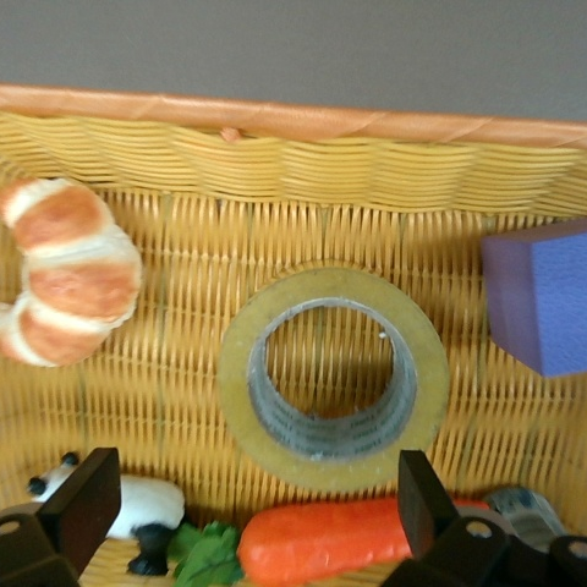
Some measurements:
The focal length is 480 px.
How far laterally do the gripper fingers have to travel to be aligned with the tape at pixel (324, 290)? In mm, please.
27 millimetres to the right
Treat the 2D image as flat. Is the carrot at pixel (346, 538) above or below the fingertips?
Below
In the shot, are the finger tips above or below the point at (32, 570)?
Above
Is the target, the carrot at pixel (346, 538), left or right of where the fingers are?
Right
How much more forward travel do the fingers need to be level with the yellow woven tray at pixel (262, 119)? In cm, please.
Approximately 4.9 centimetres
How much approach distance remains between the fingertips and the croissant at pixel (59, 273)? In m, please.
Approximately 0.066 metres
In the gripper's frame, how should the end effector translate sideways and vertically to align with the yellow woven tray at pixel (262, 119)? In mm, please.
1 millimetre to the left, 135 millimetres up
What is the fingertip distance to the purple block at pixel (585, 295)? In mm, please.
Approximately 156 millimetres
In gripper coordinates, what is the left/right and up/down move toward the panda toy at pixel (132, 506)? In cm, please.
7.7 centimetres to the left, 6.2 centimetres down
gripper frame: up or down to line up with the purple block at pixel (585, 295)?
Up
